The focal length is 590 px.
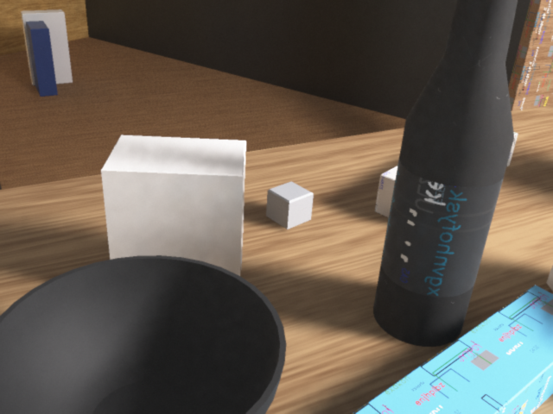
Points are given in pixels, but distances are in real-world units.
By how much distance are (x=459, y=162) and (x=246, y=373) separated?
0.525 feet

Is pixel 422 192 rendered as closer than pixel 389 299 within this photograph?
Yes

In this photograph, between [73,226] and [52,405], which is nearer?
[52,405]

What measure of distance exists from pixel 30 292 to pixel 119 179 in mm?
88

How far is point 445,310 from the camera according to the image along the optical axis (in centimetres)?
36.1

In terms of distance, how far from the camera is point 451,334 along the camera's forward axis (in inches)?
14.76

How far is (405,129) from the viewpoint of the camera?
0.33 metres

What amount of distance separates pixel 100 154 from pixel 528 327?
2.53 m

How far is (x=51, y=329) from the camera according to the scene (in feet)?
1.04

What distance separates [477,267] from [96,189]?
0.34 meters

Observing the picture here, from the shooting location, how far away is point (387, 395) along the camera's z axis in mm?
289

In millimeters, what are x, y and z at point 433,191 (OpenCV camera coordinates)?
(87, -8, 324)

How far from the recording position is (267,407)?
26.0cm

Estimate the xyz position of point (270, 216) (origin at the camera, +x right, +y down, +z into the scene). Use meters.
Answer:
(-0.006, 0.009, 0.502)

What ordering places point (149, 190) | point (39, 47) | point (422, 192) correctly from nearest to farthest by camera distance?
1. point (422, 192)
2. point (149, 190)
3. point (39, 47)

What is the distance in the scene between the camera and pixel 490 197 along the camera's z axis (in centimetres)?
32.8

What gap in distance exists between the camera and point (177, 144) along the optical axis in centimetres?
39.5
